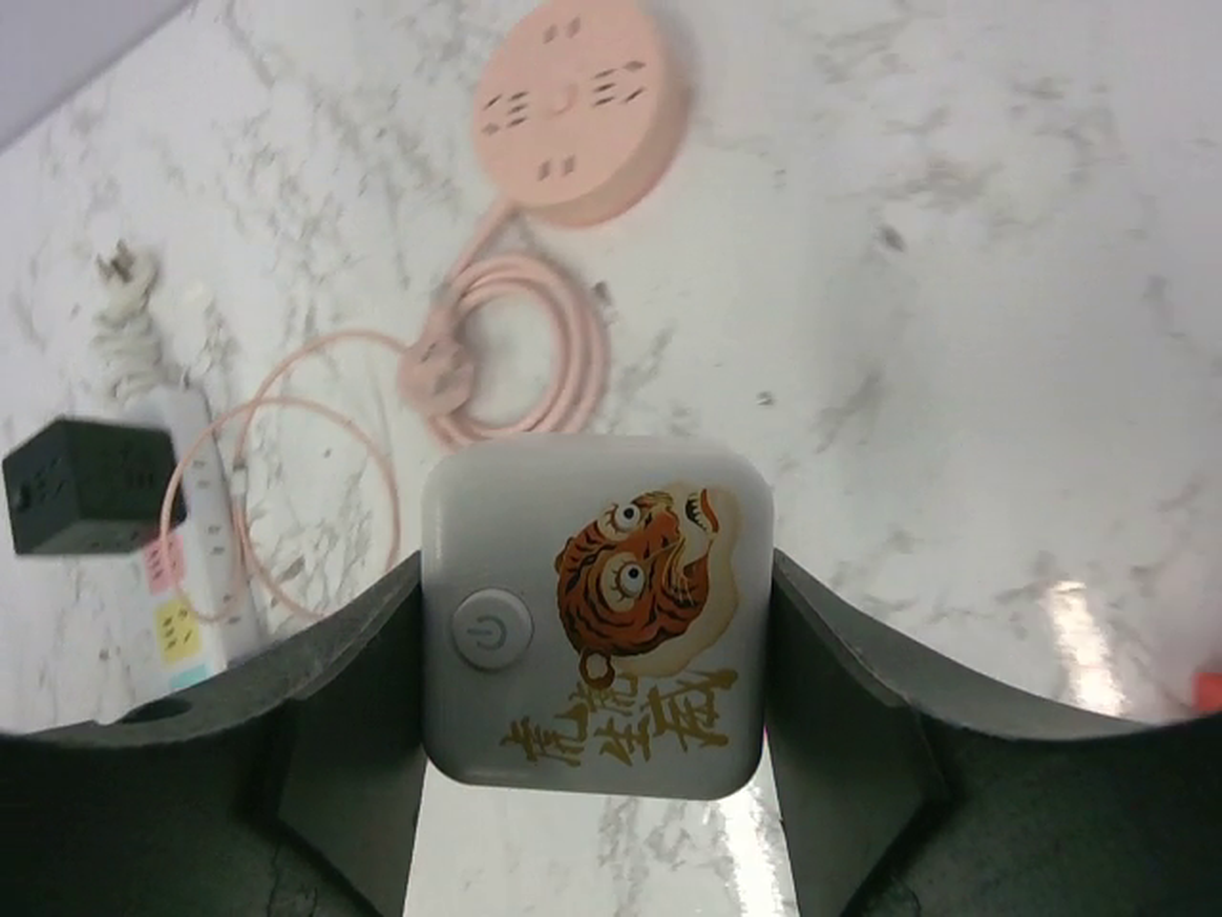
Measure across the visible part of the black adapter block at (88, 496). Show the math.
True size: about 7.4 cm
Edge pixels: (88, 421), (88, 554)
Size in pixels = 554 - 421 = 133 px
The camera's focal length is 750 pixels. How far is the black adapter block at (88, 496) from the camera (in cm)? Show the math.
Depth = focal length * true size / size in pixels = 750 * 7.4 / 133 = 41.7 cm
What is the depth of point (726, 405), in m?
0.321
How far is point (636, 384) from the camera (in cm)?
34.0
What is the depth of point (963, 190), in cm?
28.8
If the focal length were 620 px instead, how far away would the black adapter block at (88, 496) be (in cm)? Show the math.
Depth = focal length * true size / size in pixels = 620 * 7.4 / 133 = 34.5 cm
